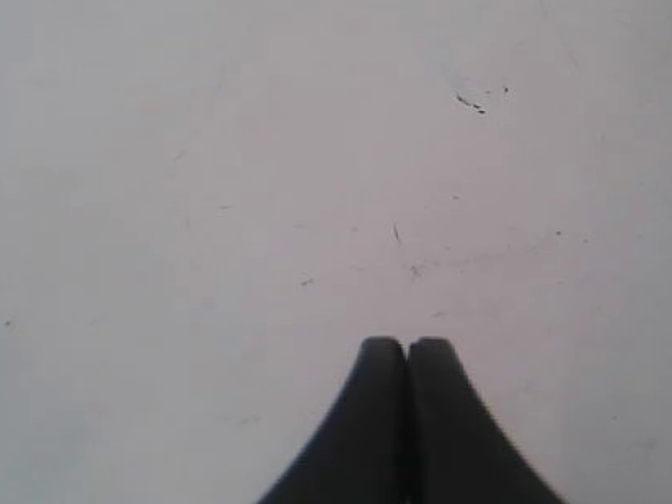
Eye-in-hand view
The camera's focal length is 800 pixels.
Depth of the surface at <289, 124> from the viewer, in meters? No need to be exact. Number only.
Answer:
0.31
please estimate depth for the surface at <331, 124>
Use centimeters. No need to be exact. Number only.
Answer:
31
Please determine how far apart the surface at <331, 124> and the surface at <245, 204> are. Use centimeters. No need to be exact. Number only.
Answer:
5
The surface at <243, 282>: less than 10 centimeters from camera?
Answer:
No.
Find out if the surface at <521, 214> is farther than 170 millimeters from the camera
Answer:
Yes.
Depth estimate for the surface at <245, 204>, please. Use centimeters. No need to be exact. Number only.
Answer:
29
